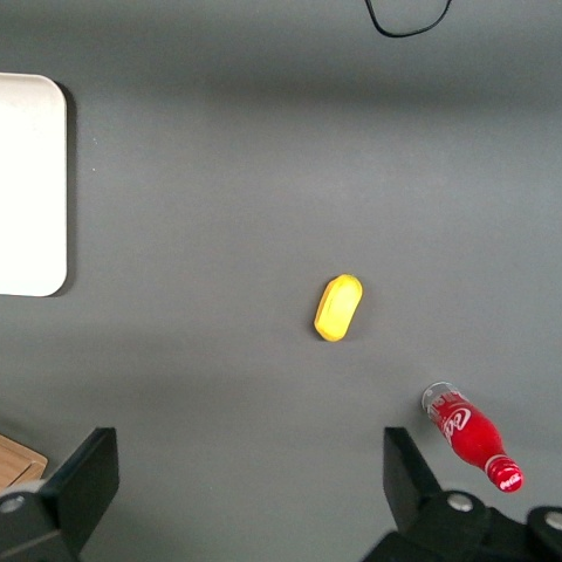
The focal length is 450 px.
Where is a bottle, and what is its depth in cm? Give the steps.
Position in the image: (472, 438)
Endpoints: (457, 455), (491, 421)
Span in pixels = sqrt((491 - 457)^2 + (455 - 421)^2) = 48 px
Physical span ≈ 5.2 cm
Depth = focal length * physical span / span in pixels = 450 * 5.2 / 48 = 48.8 cm
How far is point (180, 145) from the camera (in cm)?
54.9
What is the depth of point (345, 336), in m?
0.582
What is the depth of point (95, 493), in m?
0.125
